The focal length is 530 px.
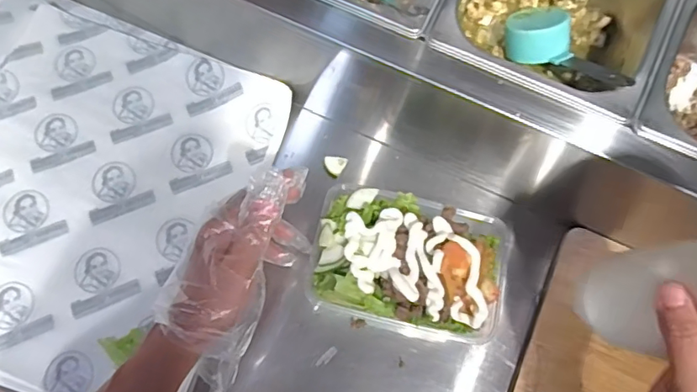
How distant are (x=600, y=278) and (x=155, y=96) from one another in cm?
45.5

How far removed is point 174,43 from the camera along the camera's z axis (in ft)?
1.851

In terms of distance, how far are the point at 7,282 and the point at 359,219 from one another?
0.335m

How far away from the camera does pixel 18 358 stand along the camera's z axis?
1.513ft

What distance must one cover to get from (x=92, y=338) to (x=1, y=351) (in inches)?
3.07

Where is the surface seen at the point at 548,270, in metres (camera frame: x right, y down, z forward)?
(0.198, 0.074, 0.528)

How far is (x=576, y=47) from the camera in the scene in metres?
0.515

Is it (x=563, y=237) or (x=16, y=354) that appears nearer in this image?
(x=16, y=354)

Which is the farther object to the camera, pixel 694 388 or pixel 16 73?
pixel 16 73

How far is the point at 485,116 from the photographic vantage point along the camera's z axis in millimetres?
535

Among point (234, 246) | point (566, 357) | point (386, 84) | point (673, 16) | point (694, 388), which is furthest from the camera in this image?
point (386, 84)

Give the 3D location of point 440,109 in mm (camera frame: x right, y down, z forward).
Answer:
(94, -88, 542)

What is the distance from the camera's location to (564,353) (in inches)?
19.39

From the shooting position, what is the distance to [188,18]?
0.573 m

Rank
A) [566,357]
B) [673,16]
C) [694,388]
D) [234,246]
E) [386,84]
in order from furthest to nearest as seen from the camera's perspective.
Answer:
1. [386,84]
2. [566,357]
3. [673,16]
4. [234,246]
5. [694,388]

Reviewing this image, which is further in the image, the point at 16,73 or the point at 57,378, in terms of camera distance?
the point at 16,73

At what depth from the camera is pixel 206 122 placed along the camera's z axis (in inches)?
21.60

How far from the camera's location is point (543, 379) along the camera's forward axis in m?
0.486

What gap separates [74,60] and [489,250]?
47.2cm

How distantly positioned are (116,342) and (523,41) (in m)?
0.452

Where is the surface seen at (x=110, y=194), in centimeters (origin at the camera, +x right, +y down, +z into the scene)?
(-23.8, -0.1, 51.5)

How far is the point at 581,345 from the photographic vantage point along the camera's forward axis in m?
0.494

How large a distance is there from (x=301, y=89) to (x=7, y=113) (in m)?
0.306
